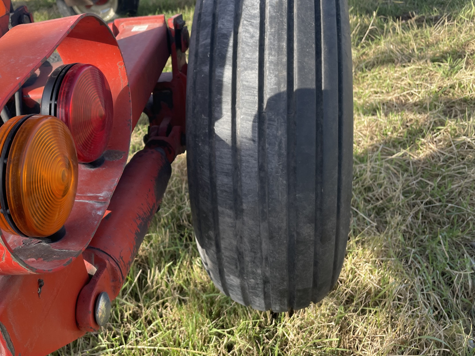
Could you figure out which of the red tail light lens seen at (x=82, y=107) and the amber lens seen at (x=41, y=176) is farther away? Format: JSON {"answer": "red tail light lens"}
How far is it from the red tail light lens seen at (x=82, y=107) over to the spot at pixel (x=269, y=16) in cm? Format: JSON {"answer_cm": 25.2}
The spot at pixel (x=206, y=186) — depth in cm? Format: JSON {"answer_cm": 83.6}
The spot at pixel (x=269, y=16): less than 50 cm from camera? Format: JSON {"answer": false}
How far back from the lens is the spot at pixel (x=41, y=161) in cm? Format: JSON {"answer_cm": 60.4}
